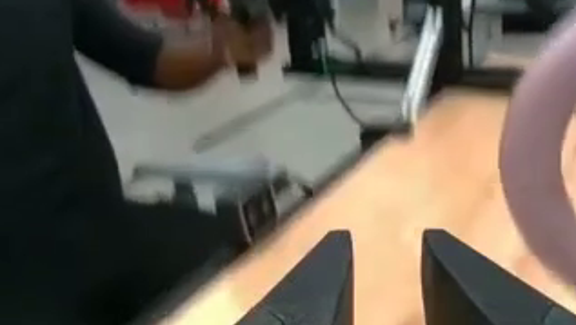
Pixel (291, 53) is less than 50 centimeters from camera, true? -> No
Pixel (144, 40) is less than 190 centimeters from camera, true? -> Yes
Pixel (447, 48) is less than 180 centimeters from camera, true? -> Yes
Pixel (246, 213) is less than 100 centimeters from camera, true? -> Yes
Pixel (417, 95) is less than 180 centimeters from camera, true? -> Yes
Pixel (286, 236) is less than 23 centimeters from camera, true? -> No
